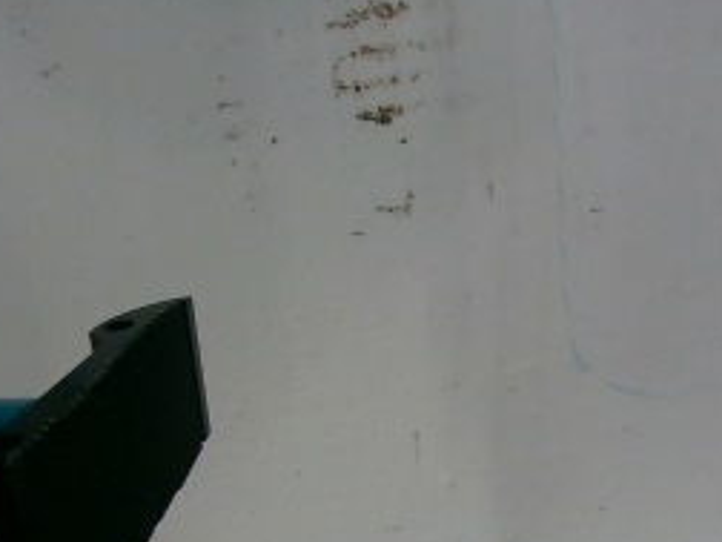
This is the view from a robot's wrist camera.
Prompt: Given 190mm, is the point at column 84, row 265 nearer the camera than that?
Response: No.

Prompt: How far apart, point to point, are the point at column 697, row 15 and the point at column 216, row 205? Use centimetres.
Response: Roughly 18.3cm.

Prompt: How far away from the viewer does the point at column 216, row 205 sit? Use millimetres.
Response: Roughly 238mm.

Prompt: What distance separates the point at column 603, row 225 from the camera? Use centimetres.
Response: Roughly 22.2cm.

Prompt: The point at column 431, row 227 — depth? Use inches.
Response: Roughly 9.1in.

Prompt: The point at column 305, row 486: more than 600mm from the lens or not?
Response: No.

